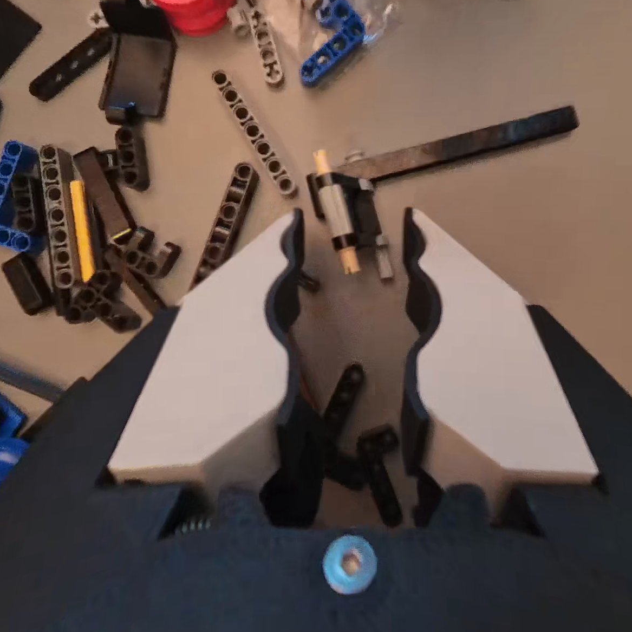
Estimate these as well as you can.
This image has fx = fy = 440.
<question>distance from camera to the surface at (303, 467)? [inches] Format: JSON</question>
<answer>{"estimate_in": 7}</answer>
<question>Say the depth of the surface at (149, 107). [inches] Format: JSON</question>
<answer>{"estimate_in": 7}</answer>
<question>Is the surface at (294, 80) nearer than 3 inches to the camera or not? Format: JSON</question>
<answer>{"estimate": false}</answer>
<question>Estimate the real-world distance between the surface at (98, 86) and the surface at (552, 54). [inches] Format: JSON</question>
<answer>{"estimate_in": 7}</answer>
